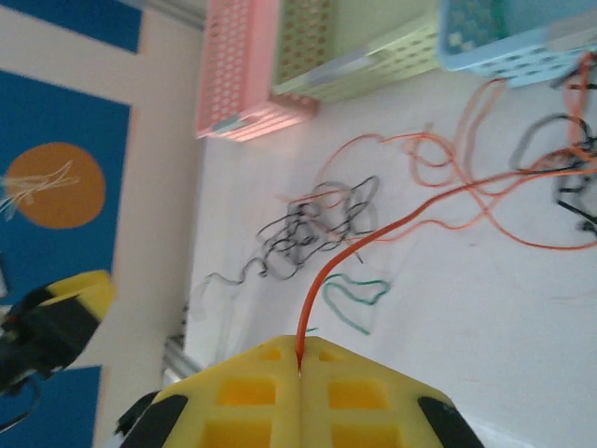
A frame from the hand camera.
If I'm looking through this camera, how far away is the spot at pixel (415, 84)? Tell me briefly.
=> Looks like 353 millimeters.
distance camera the spot at pixel (187, 307)
Tell me briefly.
=> Estimated at 740 millimeters.
what depth is the spot at pixel (386, 201) at
Tell me briefly.
=> Somewhere near 368 millimeters.
